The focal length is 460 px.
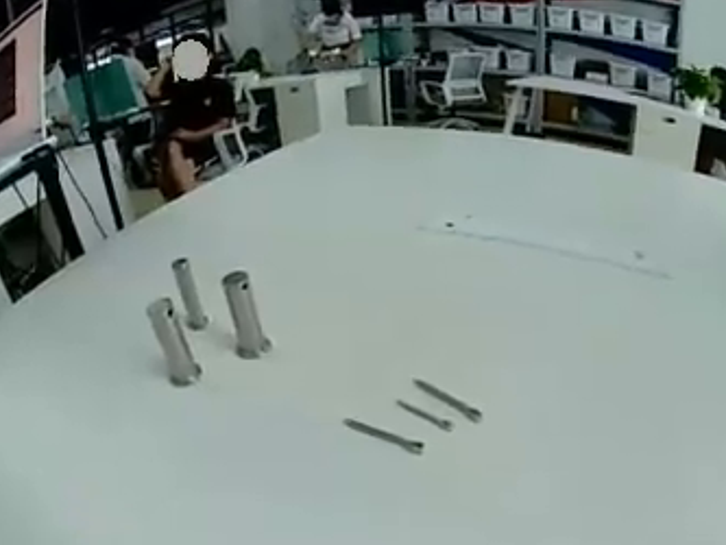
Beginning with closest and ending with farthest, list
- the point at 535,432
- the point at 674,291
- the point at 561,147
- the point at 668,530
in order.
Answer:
the point at 668,530, the point at 535,432, the point at 674,291, the point at 561,147

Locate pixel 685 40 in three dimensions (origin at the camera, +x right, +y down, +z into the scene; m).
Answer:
(3.189, -2.604, 3.427)

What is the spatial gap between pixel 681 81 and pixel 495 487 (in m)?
3.313

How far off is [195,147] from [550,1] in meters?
4.024

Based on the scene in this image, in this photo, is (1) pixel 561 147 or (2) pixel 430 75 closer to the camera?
(1) pixel 561 147

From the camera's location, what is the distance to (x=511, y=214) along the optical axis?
1.834ft

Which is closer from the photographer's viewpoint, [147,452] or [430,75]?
[147,452]

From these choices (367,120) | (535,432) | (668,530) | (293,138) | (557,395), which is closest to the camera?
(668,530)

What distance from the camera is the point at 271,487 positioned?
23.2cm

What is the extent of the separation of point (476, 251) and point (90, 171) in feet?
6.420

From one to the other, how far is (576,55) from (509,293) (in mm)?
4937

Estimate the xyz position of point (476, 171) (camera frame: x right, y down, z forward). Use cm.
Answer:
(18.3, -17.2, 73.5)

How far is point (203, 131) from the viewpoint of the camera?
2.219 m

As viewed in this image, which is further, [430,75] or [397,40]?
[430,75]

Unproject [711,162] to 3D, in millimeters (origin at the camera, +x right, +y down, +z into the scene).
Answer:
(2711, -1046, 2836)

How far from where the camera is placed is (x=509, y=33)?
4388 mm

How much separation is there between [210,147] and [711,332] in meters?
2.373

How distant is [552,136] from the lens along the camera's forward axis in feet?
14.511

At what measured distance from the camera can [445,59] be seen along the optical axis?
4853 mm

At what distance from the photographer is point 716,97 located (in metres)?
2.242

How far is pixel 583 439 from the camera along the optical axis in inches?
9.55

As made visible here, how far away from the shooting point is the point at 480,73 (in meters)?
4.299

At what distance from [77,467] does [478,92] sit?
4681 millimetres
